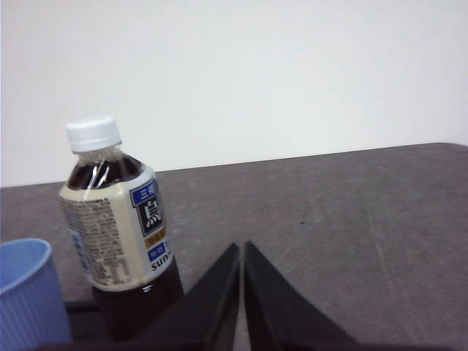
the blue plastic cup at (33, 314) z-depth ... 23 cm
